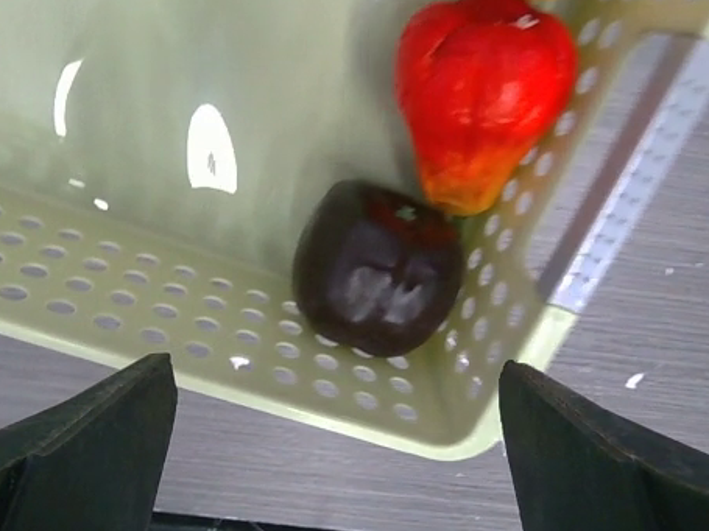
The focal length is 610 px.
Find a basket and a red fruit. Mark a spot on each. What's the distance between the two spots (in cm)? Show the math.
Basket: pixel (100, 133), depth ≈ 23.7 cm
Red fruit: pixel (485, 63), depth ≈ 18.2 cm
Difference in the image plane ≈ 13.7 cm
Depth difference = 23.7 − 18.2 = 5.5 cm
Straight-line distance = √(difference in the image plane² + depth difference²) = √(13.7² + 5.5²) = 14.8 cm
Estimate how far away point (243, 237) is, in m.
0.255
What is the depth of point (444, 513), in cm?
32.8
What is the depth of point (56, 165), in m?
0.241
